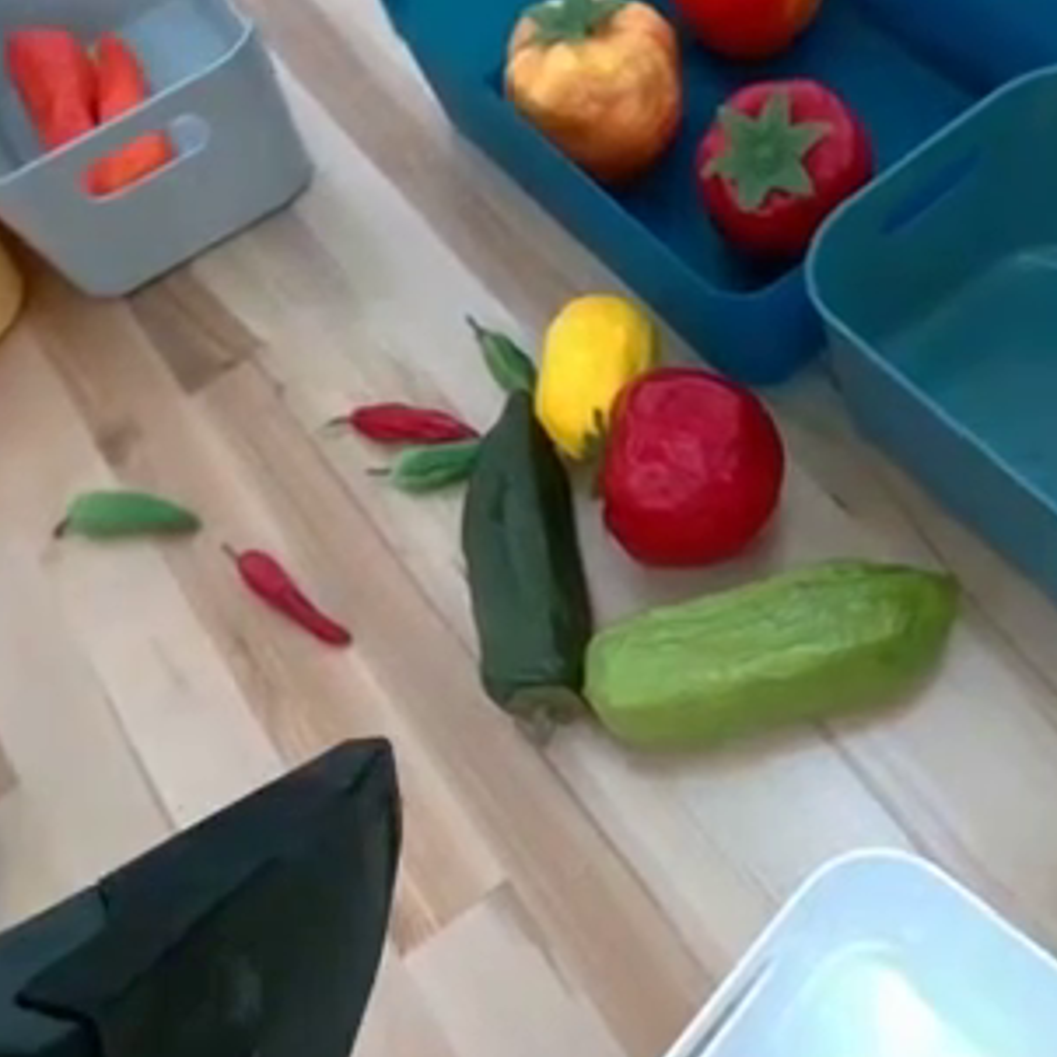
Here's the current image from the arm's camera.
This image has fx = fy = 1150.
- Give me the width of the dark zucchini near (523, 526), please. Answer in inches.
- 1.5 inches
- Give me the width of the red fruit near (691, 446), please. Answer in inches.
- 2.4 inches
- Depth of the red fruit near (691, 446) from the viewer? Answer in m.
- 0.375 meters
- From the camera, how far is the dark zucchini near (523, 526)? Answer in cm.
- 40.8 centimeters
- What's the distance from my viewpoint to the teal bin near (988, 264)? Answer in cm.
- 44.7 centimeters
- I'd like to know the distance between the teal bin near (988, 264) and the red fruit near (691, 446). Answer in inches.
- 6.3 inches
